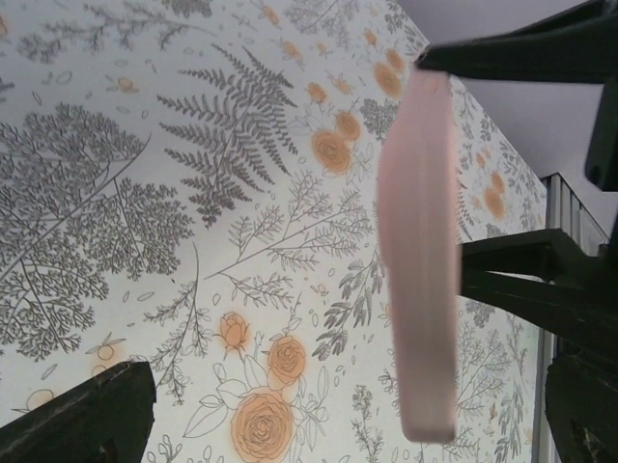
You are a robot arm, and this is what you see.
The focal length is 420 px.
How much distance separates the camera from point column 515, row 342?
41.7 cm
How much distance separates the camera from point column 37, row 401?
18.5 cm
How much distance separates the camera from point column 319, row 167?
33.4 cm
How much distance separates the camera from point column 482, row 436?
34.0 cm
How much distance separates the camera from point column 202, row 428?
21.9 cm
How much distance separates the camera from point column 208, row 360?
23.2 cm
